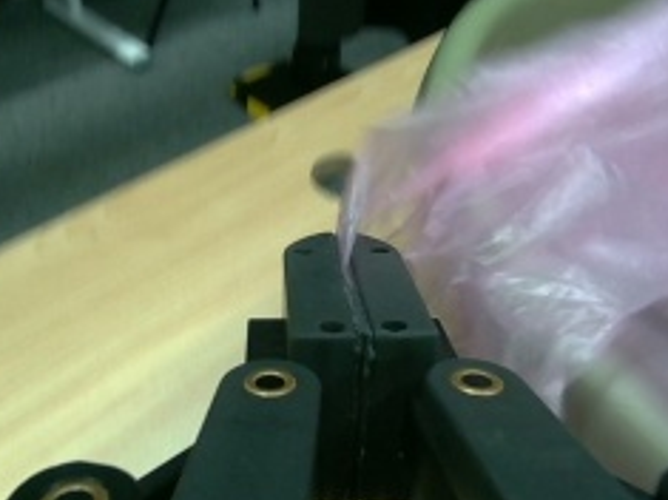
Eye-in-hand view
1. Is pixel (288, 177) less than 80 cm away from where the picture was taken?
Yes.
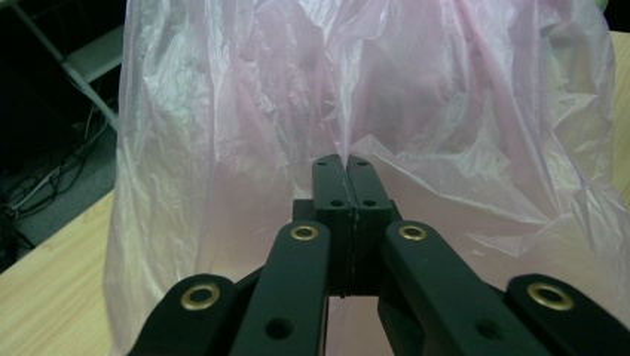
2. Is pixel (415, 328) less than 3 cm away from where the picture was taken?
No.
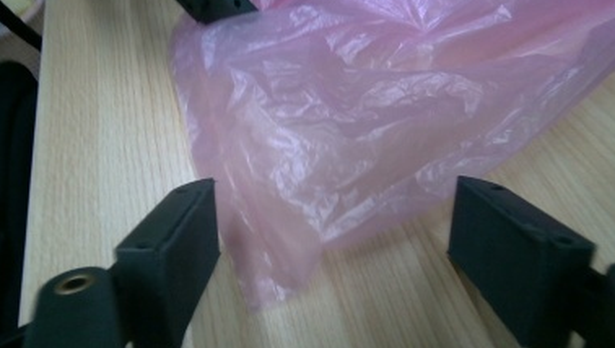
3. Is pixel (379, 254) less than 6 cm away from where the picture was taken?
No.
